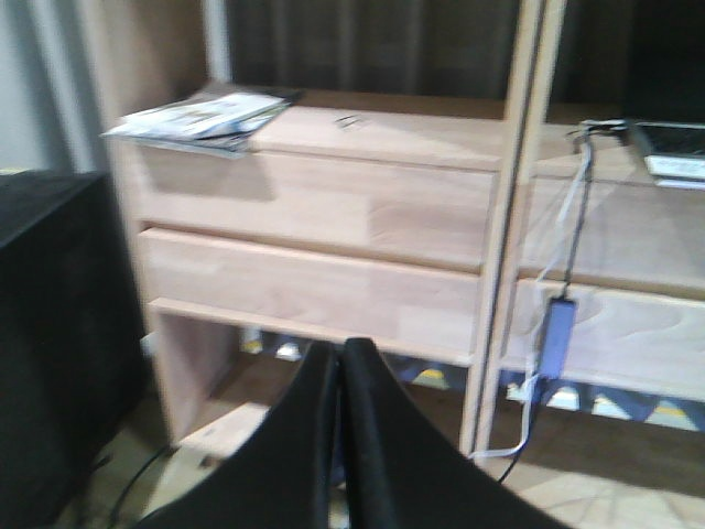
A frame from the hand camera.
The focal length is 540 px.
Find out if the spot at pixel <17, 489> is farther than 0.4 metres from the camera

yes

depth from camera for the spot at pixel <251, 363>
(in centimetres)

Approximately 132.9 centimetres.

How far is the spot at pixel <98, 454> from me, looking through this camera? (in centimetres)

About 121.4 centimetres from the camera.

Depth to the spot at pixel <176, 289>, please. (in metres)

I'd estimate 0.933 metres.

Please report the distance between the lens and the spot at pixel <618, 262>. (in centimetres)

70.0 centimetres or so.

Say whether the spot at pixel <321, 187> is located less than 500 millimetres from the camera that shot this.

no

